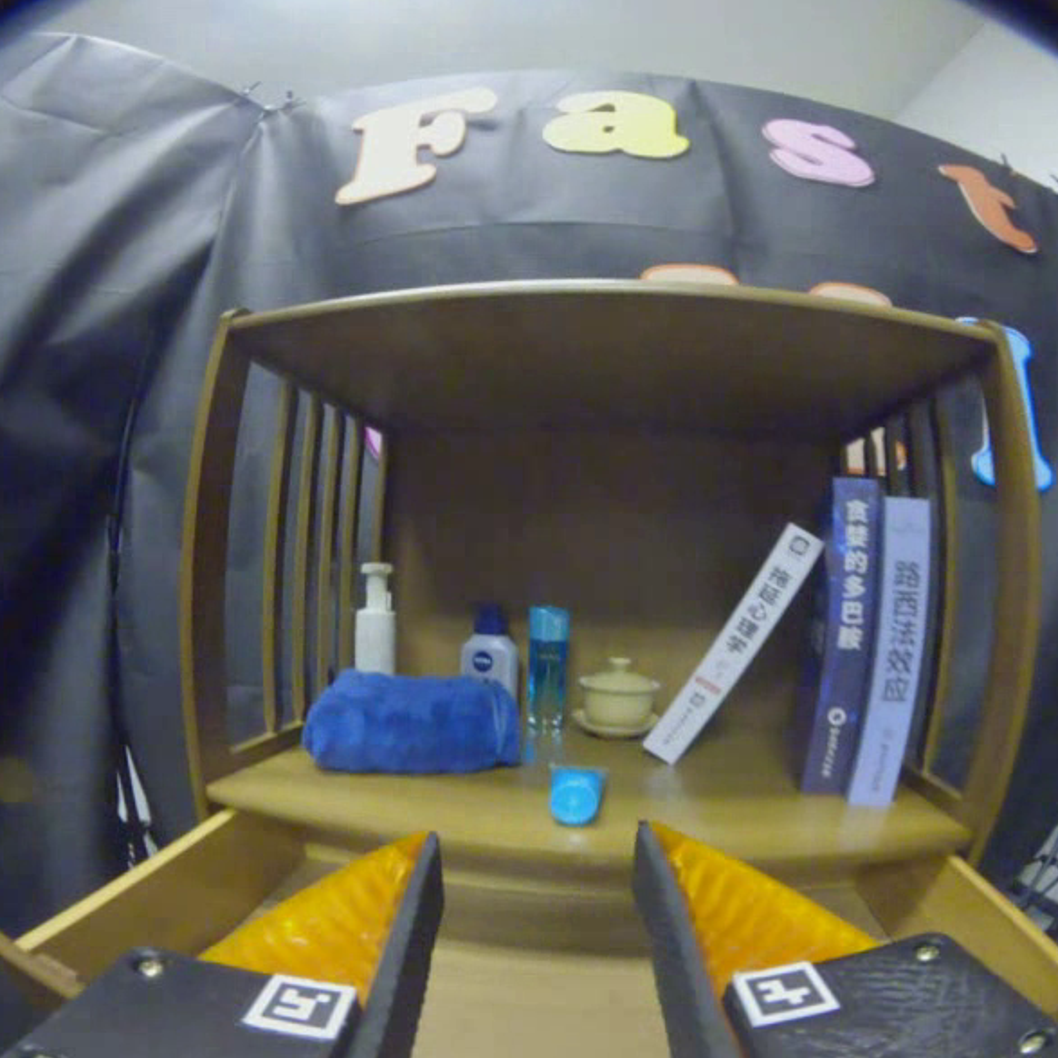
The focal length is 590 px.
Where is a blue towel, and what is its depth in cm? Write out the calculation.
Location: (390, 723)
Opposite edges: (307, 720), (518, 720)
Apparent size = 518 - 307 = 211 px
Actual size ≈ 16.4 cm
Distance = focal length × actual size / apparent size = 590 × 16.4 / 211 = 45.9 cm
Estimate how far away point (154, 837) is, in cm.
68.7
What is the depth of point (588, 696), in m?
0.56
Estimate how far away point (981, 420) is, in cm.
62.6
